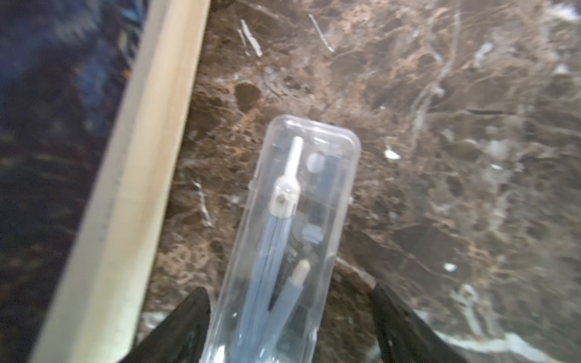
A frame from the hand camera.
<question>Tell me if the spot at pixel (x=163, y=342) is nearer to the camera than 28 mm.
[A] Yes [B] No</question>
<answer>[B]</answer>
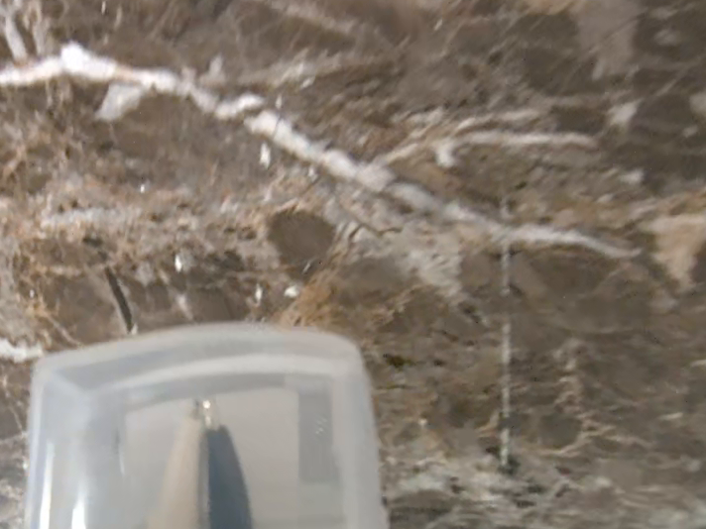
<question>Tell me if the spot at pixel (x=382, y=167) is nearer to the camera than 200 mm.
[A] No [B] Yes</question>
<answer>[B]</answer>
